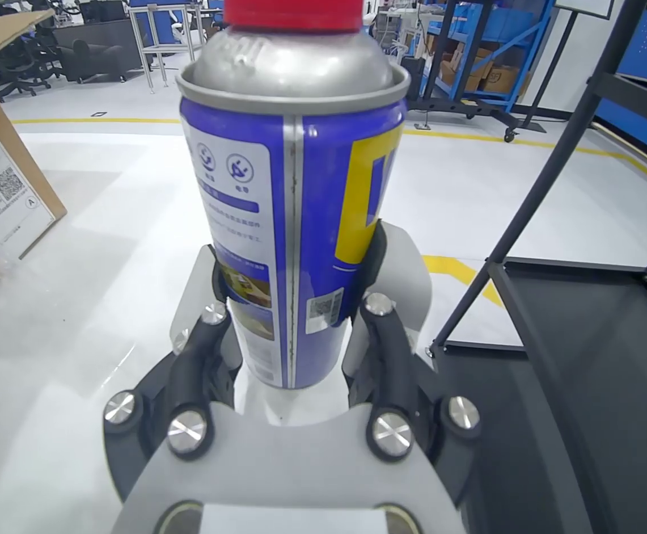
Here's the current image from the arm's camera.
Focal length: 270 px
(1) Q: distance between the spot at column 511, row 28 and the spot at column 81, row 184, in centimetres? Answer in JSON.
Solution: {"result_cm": 305.1}
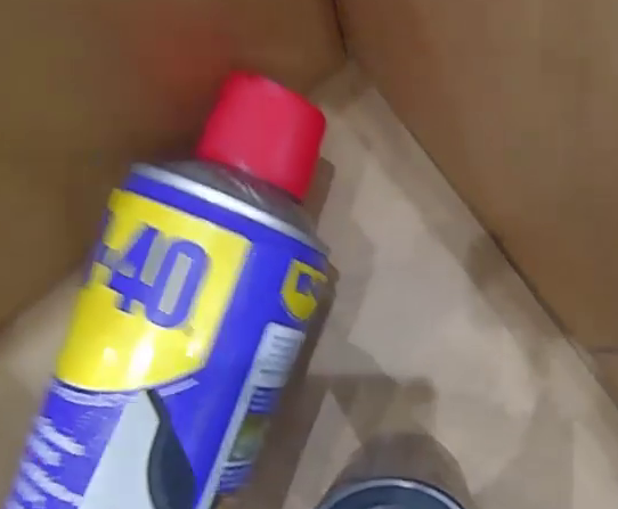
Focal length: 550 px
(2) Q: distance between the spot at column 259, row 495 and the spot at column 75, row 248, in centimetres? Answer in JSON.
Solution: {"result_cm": 10.6}
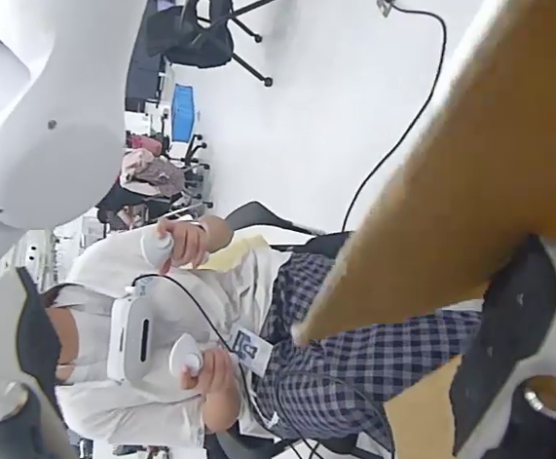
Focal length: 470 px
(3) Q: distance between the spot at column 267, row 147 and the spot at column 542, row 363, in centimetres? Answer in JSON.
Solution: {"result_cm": 270.7}
